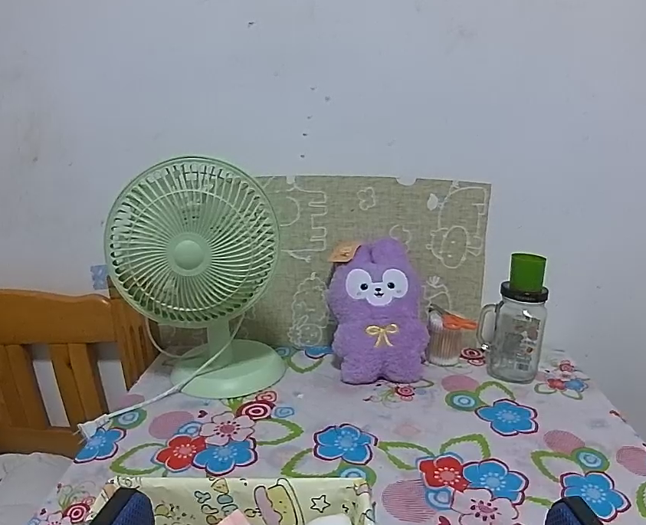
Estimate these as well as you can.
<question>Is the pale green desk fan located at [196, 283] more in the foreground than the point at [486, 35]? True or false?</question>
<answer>True</answer>
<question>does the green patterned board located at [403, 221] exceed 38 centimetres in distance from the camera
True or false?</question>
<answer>True</answer>
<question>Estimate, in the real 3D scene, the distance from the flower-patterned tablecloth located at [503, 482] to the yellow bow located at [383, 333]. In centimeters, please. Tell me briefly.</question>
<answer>That's roughly 27.8 centimetres.</answer>
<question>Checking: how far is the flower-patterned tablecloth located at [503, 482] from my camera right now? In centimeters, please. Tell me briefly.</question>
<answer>Maybe 42.5 centimetres.</answer>
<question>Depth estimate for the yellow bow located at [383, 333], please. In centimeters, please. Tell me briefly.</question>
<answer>The depth is 65.1 centimetres.</answer>
